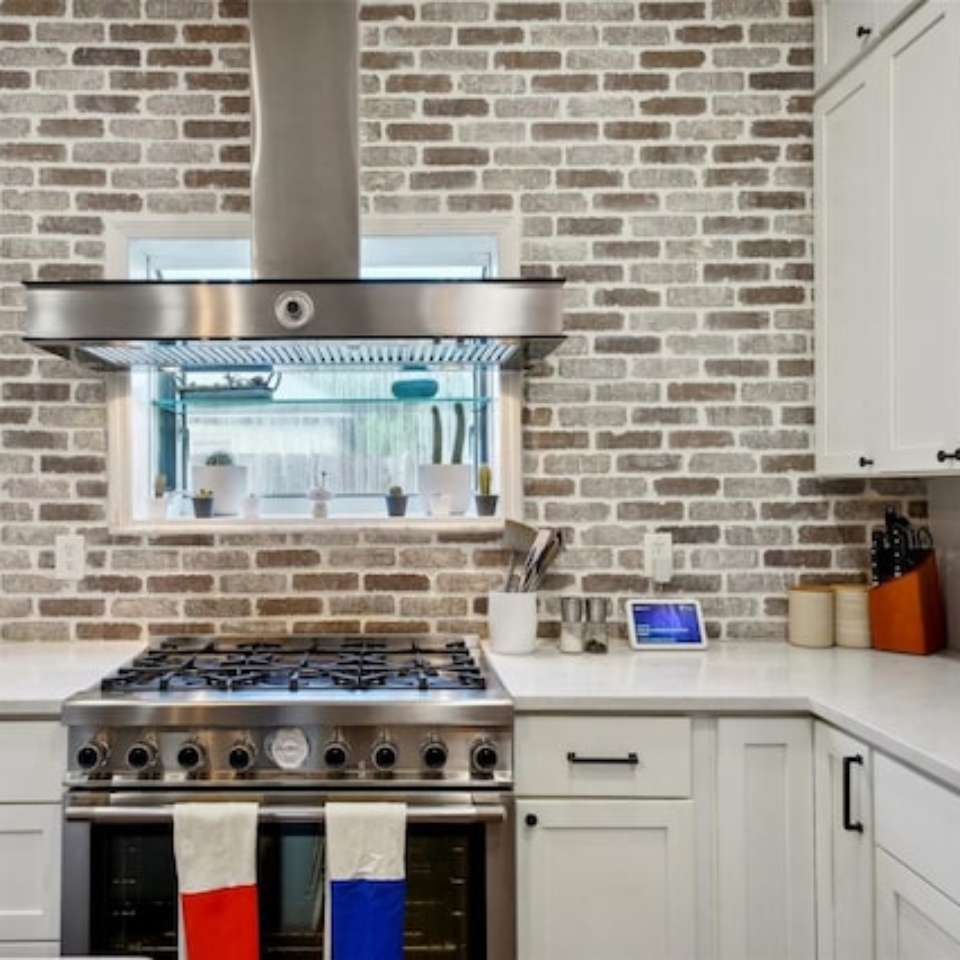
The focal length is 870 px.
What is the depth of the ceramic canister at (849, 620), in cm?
250.6
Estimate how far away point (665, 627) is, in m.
2.537
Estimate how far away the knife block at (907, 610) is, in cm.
243.9
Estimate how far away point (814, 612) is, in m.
2.527
